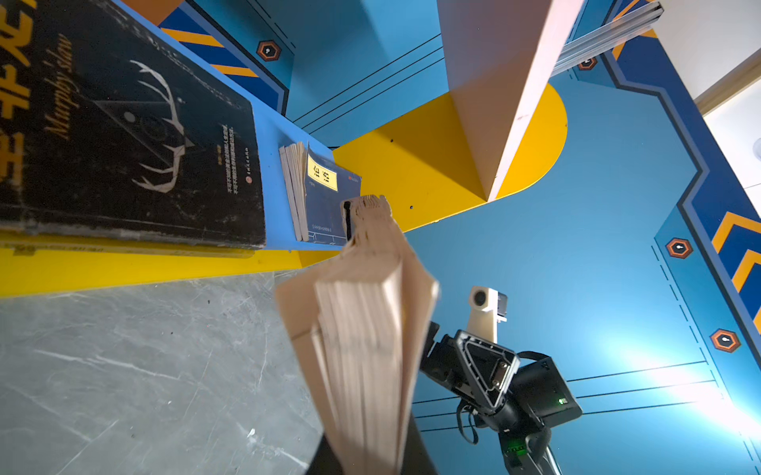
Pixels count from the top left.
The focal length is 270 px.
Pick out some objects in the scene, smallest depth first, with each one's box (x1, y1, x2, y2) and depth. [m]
black book: [0, 0, 266, 249]; 0.159 m
black book: [280, 142, 361, 245]; 0.398 m

